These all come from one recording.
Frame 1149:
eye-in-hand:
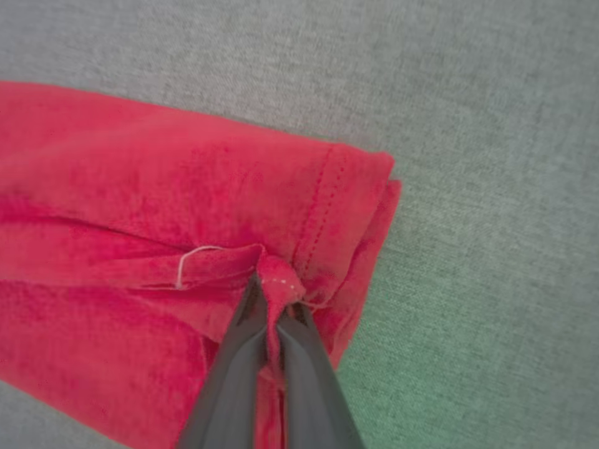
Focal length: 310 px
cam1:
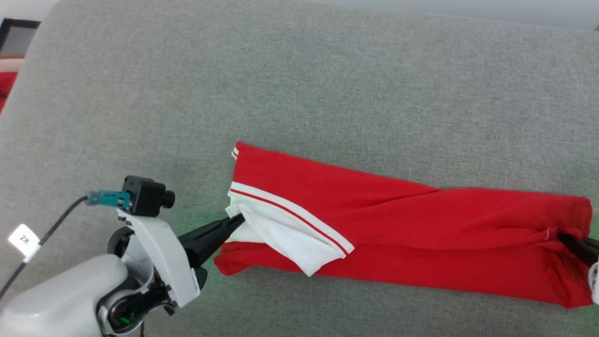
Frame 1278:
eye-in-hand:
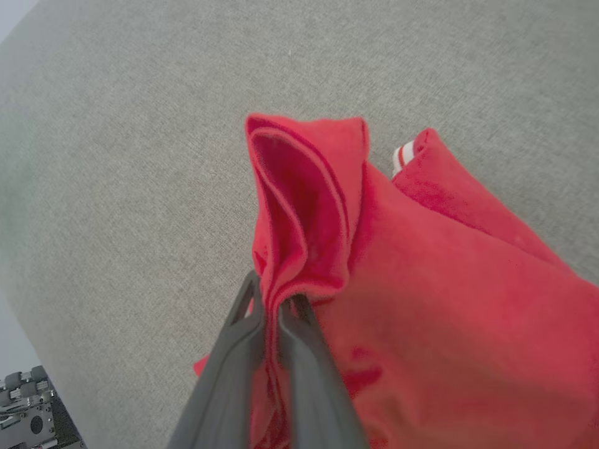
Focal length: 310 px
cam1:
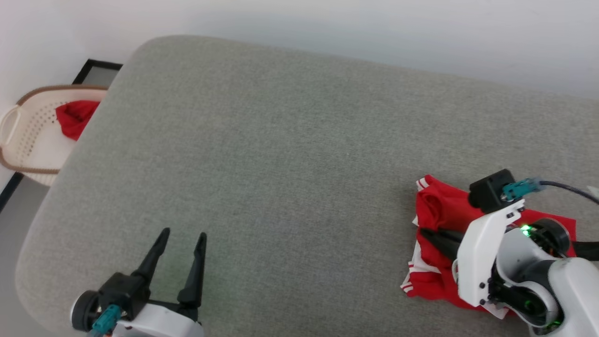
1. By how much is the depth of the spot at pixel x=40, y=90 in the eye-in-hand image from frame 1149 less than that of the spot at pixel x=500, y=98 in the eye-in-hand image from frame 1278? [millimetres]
72 mm
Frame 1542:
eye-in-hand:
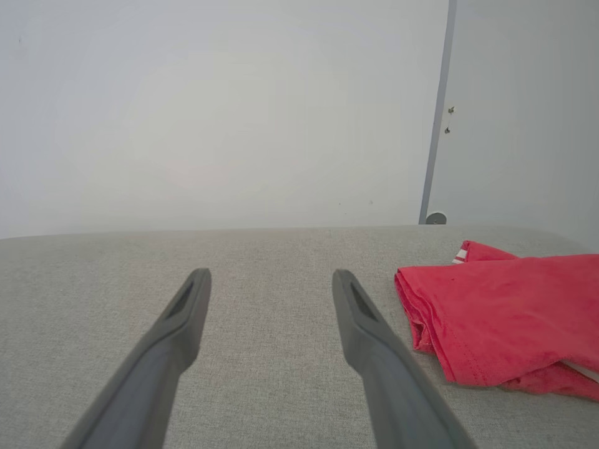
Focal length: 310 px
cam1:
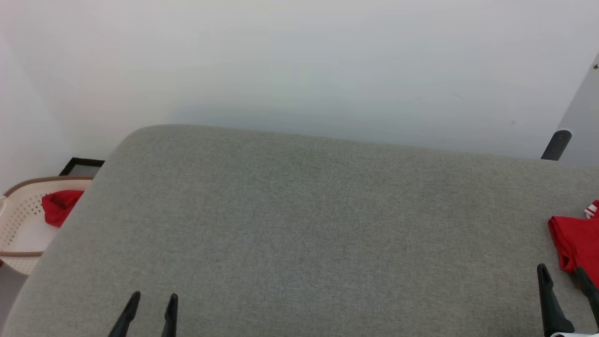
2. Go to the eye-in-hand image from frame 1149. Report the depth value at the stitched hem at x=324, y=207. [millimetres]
93 mm
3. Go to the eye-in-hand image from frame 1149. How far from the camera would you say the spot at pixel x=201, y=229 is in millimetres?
98 mm
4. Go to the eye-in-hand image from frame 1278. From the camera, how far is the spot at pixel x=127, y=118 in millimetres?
226 mm
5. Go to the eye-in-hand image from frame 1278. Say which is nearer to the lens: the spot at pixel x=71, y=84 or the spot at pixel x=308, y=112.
The spot at pixel x=308, y=112
